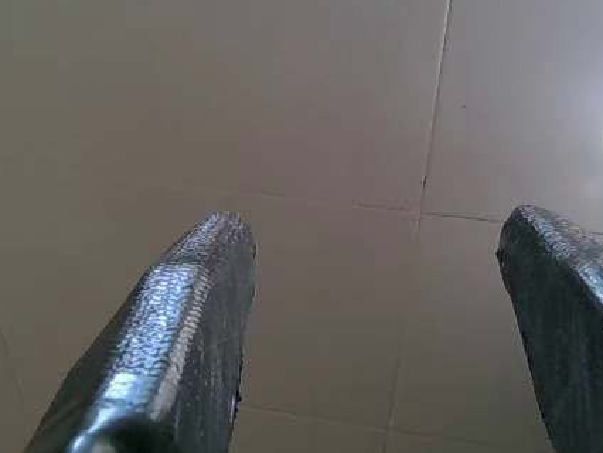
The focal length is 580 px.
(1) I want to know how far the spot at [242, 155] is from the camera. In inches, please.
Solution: The spot at [242, 155] sits about 17.2 in away.
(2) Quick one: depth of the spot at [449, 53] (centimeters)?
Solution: It's roughly 36.5 cm from the lens.
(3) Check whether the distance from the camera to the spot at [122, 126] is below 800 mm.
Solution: Yes
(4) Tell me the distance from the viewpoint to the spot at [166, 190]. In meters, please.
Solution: 0.470 m from the camera.
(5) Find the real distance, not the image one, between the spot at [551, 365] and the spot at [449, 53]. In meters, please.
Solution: 0.322 m
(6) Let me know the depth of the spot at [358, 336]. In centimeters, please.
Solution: Approximately 52.3 cm.
